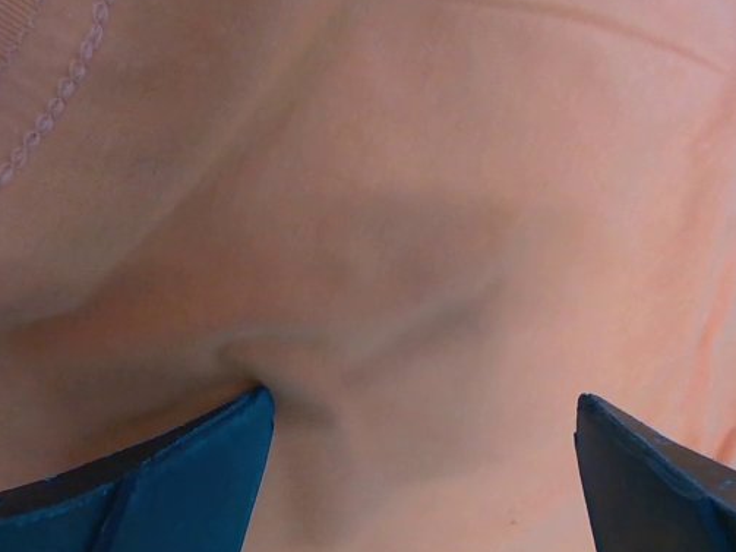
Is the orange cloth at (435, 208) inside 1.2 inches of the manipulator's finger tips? Nope.
